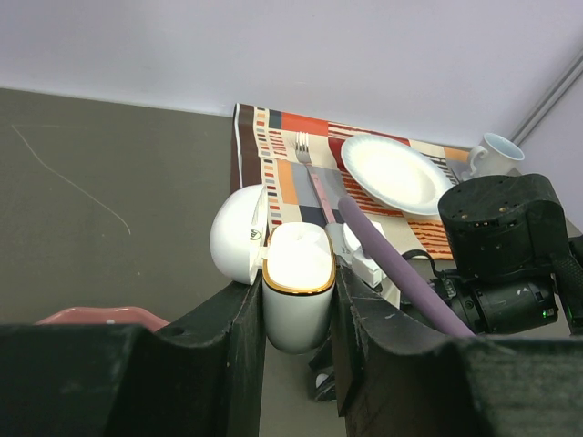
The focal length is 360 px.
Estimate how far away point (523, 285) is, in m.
0.245
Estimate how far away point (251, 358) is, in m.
0.086
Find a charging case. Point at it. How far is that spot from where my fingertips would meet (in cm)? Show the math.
Where the fingertips would meet: at (298, 265), depth ≈ 14.9 cm
Charging case: at (296, 261), depth ≈ 11.0 cm
Forward = object depth - fingertip depth = 11.0 - 14.9 = -3.9 cm
Right of the fingertips ≈ -0.1 cm
Down from the fingertips ≈ -0.6 cm
Total distance = √(forward² + right² + down²) = √((-3.9)² + (-0.1)² + (-0.6)²) = 3.9 cm
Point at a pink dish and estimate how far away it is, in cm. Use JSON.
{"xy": [77, 314], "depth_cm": 30.0}
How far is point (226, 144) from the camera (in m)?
0.576
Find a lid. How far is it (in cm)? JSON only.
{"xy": [240, 225], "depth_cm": 10.0}
